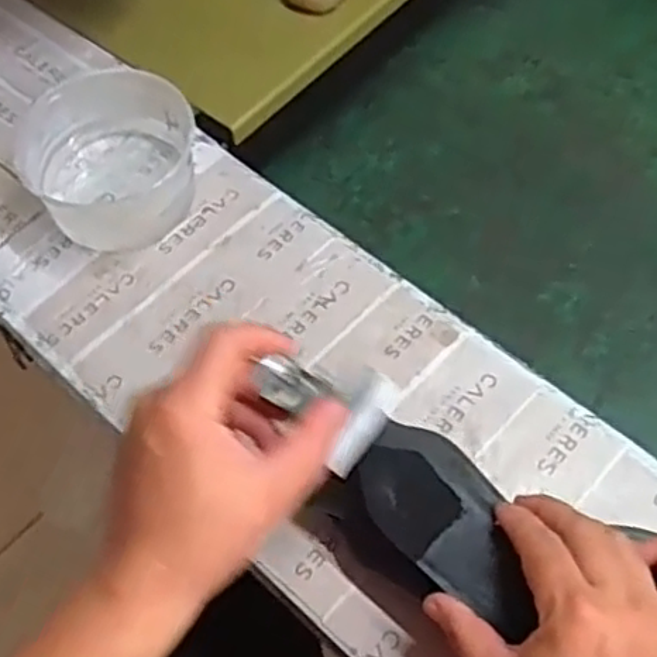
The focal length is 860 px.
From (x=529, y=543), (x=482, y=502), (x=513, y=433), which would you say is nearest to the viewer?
(x=529, y=543)

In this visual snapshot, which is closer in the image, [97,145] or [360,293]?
[360,293]

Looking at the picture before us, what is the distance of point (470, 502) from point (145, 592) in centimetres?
16.5

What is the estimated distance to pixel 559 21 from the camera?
759 millimetres

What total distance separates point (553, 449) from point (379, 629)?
0.464 feet

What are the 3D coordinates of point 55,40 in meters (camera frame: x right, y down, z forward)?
(-0.220, -0.232, 0.680)

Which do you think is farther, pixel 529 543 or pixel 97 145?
pixel 97 145

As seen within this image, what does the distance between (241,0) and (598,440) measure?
0.49 metres

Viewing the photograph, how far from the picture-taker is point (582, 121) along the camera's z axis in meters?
0.69

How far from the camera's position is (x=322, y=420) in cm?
37.1

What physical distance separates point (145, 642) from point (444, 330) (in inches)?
10.72

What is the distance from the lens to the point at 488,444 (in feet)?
1.63

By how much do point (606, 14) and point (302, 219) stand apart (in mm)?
374

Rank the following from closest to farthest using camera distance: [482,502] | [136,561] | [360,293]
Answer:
[136,561] → [482,502] → [360,293]

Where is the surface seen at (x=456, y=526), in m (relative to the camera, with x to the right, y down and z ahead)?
(0.062, 0.096, 0.420)

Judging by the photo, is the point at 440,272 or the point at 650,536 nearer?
the point at 650,536

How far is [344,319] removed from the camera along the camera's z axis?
0.54 meters

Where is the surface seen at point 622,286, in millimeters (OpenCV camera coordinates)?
(208, -30, 610)

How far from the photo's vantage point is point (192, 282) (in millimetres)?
563

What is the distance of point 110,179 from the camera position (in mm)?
602

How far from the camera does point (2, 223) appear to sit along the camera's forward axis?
1.944 ft

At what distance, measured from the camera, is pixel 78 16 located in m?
0.72

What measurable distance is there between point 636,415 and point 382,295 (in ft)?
0.59
